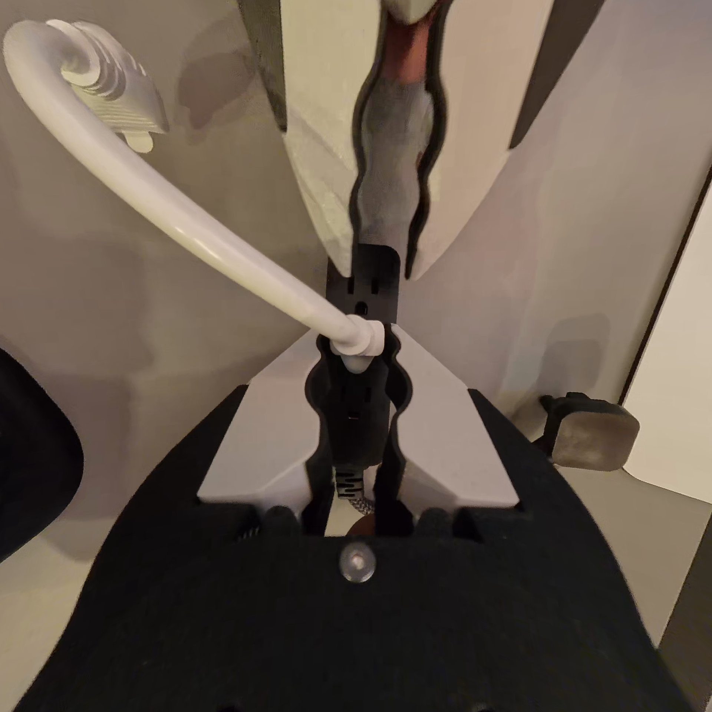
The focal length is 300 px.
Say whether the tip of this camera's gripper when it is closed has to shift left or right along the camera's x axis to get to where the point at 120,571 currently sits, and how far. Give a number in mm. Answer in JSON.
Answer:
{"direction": "left", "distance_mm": 41}

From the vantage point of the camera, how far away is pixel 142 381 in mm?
181

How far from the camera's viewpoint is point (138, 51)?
168mm

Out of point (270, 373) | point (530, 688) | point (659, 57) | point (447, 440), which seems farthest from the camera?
point (659, 57)

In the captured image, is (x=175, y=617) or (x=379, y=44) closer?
(x=175, y=617)

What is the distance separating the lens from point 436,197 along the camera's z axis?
10.3 cm

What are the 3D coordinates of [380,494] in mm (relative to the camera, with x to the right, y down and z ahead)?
(15, 82, 177)

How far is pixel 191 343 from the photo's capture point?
0.590 feet

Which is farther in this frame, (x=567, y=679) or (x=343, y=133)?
(x=343, y=133)

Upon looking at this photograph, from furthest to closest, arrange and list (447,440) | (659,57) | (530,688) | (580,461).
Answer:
(659,57)
(580,461)
(447,440)
(530,688)

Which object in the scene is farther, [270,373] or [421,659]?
[270,373]

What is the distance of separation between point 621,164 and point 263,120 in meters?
0.211

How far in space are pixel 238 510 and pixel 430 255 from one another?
0.107 meters

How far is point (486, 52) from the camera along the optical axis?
0.080m

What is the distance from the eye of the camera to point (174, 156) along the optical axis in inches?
6.78

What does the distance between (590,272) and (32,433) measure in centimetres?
33.6

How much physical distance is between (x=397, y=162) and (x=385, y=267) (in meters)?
0.071

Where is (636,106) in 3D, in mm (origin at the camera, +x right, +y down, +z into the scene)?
(163, -145, 174)

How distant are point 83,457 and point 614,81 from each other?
385 mm

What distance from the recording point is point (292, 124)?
0.093 metres

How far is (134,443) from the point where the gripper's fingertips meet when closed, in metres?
0.155

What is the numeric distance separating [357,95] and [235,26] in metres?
0.152

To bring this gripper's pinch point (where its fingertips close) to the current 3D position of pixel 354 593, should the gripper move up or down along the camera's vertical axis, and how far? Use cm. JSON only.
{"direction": "down", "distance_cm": 5.1}

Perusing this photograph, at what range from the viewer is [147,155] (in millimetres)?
172

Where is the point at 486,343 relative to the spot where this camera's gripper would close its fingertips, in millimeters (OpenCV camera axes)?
(79, 7, 30)

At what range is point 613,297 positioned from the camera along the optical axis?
0.596ft

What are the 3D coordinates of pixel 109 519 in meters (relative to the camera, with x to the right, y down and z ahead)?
(-0.153, 0.102, 0.186)
